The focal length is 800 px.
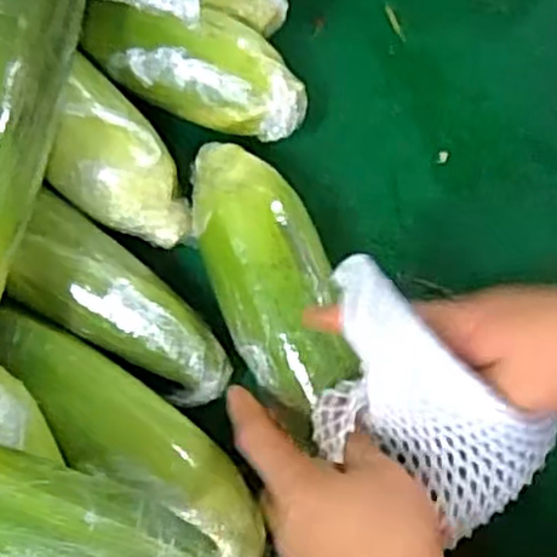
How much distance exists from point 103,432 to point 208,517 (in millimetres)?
67

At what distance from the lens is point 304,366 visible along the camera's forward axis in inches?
15.97

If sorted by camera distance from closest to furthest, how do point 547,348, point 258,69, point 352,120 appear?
point 547,348
point 258,69
point 352,120

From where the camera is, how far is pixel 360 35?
0.521m

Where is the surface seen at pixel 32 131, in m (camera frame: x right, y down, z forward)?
(-0.112, -0.066, 0.372)

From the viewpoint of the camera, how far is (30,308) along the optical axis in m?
0.435

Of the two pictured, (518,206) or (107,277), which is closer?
(107,277)

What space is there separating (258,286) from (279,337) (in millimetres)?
29

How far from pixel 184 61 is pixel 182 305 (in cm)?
13.4

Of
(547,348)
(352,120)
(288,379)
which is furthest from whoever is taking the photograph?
(352,120)

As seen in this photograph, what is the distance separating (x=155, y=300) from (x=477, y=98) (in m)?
0.241

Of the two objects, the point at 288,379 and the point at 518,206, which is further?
the point at 518,206

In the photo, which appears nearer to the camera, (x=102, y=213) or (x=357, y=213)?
(x=102, y=213)

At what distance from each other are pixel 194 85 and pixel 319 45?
10.3cm

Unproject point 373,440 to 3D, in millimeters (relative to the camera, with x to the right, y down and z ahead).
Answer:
(45, 77, 379)

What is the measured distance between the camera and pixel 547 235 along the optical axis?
0.491 m

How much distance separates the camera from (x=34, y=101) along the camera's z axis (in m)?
0.373

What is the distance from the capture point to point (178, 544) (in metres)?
0.319

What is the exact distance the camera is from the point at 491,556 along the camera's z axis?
0.433m

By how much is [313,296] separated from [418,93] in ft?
0.572

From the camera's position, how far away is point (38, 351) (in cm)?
41.6

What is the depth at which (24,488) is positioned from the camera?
30.5 centimetres

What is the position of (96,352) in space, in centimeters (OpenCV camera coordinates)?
(-9.8, 4.0, 43.3)
